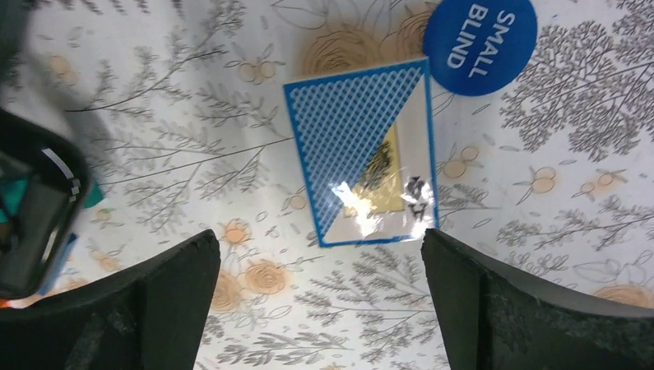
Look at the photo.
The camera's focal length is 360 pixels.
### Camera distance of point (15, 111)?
about 20.5 centimeters

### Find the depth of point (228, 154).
about 20.2 centimeters

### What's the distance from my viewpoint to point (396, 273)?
about 22.5 centimeters

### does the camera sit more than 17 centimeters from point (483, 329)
no

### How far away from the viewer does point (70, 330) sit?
about 6.1 centimeters

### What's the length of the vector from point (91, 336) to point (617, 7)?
about 21.7 centimeters

